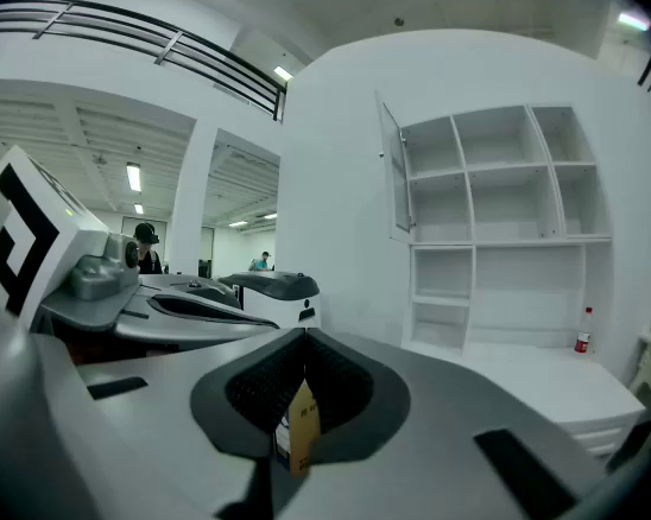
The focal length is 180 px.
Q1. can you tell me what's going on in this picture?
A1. it's a wide, fisheye view from a robot's gripper in a white indoor space, with gray machine-like equipment up front, a white shelving unit on the right and a couple of people in the background.

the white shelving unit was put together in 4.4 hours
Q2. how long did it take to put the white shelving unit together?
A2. 4.4 hours

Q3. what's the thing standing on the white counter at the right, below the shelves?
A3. a bottle with a red label

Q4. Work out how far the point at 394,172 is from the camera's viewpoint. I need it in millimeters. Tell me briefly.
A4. 627 millimetres.

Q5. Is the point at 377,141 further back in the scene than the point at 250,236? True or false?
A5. False.

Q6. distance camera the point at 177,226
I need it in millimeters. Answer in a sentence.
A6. I'd estimate 1053 millimetres.

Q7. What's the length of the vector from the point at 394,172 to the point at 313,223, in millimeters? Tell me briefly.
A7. About 928 millimetres apart.

